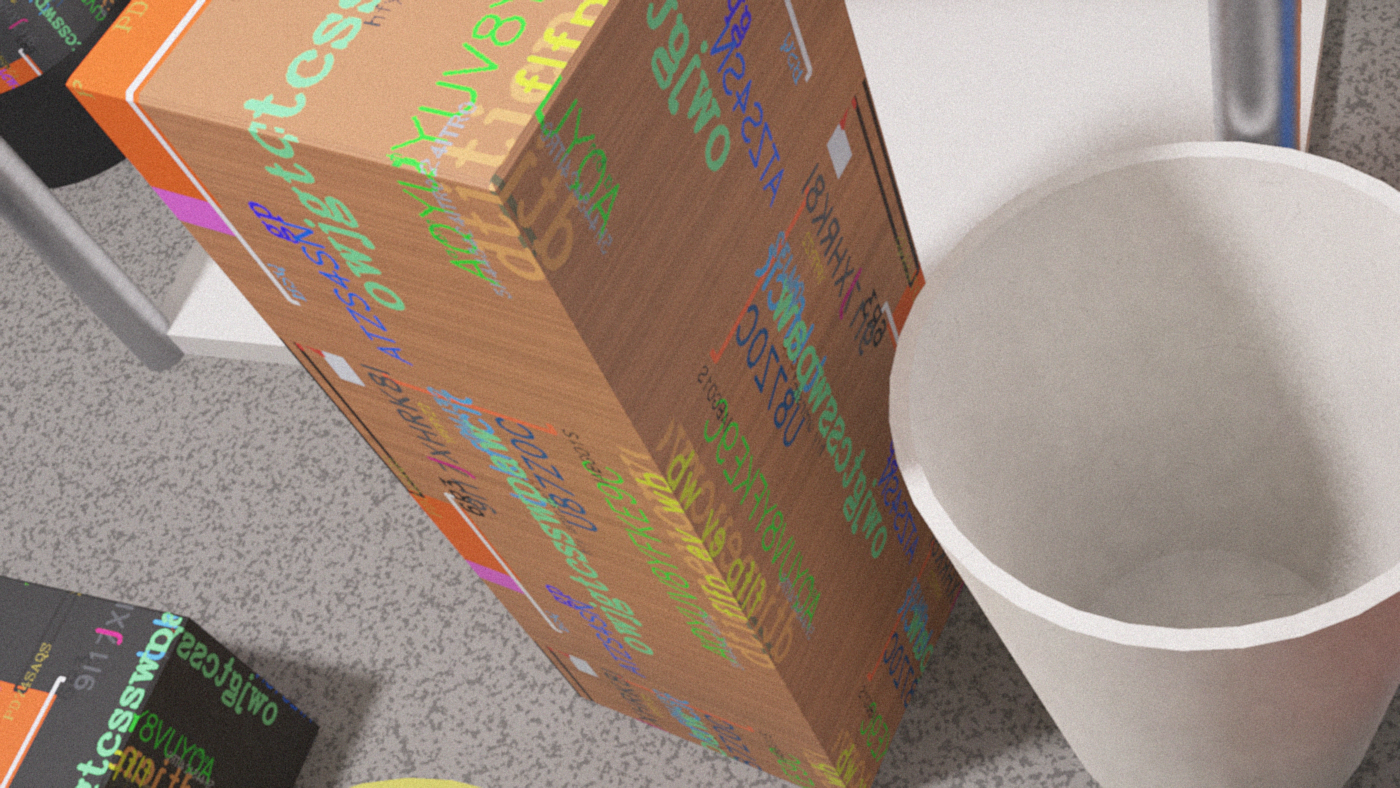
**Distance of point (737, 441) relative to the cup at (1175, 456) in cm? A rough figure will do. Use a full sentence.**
From the cup at (1175, 456) to point (737, 441) it is 11 centimetres.

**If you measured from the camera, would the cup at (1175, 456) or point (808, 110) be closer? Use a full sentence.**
Of the cup at (1175, 456) and point (808, 110), the camera is closer to point (808, 110).

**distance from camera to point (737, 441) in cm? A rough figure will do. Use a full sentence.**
The distance from the camera to point (737, 441) comes out to 25 centimetres.

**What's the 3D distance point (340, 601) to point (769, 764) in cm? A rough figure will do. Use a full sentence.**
A string stretched from point (340, 601) to point (769, 764) would measure 12 centimetres.

